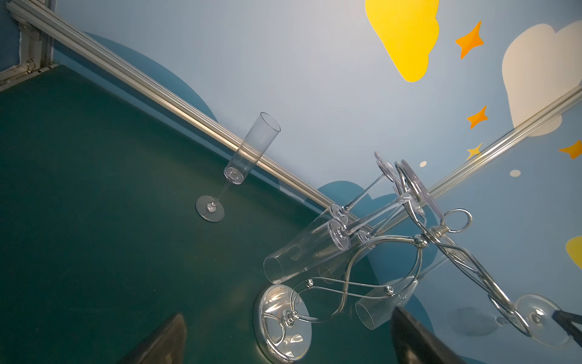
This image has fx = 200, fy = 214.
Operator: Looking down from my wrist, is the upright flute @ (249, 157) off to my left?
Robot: Yes.
